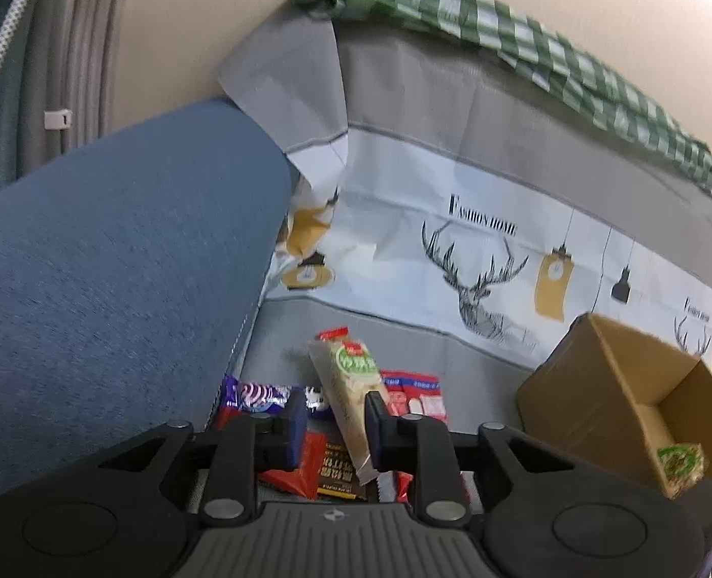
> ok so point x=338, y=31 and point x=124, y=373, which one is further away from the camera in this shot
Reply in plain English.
I'd go with point x=338, y=31.
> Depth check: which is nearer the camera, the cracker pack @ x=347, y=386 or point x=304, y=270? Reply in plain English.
The cracker pack @ x=347, y=386, it seems.
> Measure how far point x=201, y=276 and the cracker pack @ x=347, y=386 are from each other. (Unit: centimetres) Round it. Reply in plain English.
Just about 14 cm.
